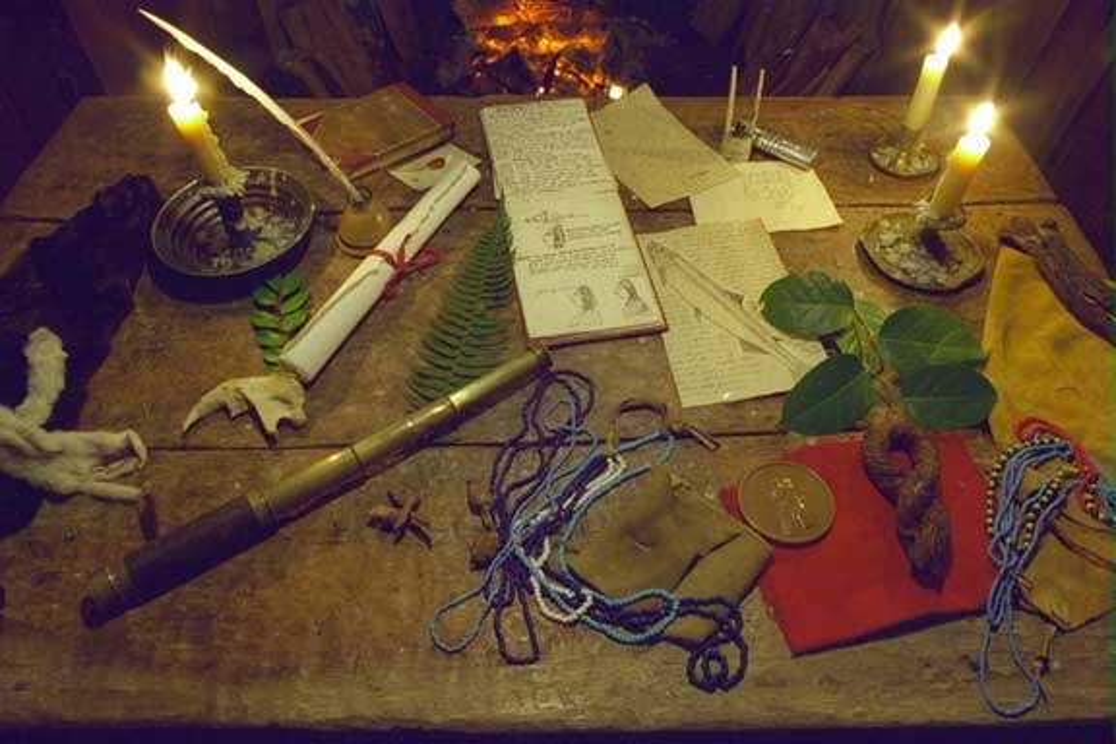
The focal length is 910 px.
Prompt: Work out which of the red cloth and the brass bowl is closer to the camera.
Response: the red cloth

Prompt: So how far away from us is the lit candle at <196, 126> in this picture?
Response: about 83.3 centimeters

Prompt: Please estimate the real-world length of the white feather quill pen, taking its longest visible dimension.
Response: about 28.0 centimeters

